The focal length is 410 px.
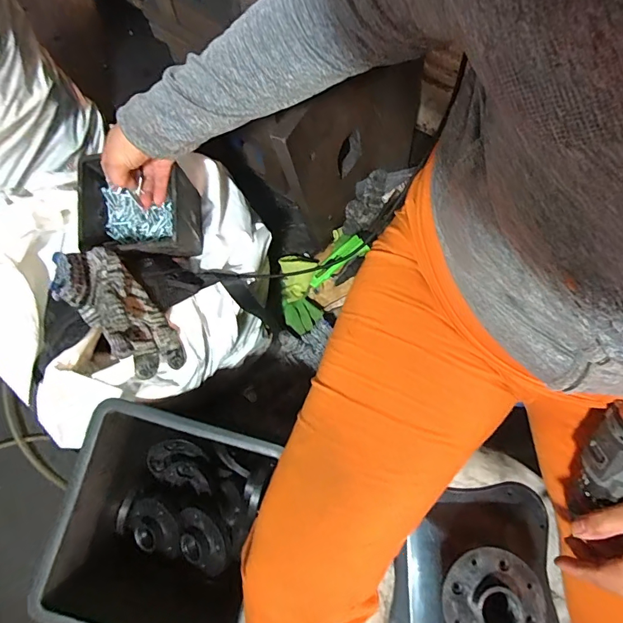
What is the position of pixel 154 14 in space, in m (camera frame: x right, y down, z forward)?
(-0.214, -0.406, 0.551)

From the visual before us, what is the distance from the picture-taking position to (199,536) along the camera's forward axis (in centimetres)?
60.2

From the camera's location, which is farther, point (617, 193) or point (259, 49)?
point (259, 49)

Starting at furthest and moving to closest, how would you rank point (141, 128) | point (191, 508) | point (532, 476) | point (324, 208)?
point (324, 208)
point (191, 508)
point (532, 476)
point (141, 128)

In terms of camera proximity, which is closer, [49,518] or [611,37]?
[611,37]

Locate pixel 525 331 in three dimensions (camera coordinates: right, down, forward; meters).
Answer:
(0.170, 0.016, 0.323)

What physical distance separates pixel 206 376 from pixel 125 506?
241mm

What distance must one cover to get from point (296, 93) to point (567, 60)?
0.940 ft

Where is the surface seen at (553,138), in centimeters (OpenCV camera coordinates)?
(10.6, -7.5, 17.4)

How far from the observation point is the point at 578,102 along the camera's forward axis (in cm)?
15.8

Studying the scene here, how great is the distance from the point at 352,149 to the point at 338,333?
411mm

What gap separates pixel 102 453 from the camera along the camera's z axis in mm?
554

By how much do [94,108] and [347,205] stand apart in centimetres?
53.6

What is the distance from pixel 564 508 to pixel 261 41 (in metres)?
0.563

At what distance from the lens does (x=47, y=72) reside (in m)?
0.644

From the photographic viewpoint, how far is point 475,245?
30.6cm

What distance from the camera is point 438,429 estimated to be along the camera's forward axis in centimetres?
39.3

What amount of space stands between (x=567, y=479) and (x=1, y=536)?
974mm

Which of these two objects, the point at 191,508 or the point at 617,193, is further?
the point at 191,508

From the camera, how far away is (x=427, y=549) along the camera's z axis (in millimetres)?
480

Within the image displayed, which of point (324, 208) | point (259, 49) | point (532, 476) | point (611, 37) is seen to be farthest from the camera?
point (324, 208)

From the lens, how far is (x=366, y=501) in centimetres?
37.2

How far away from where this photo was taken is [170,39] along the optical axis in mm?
576
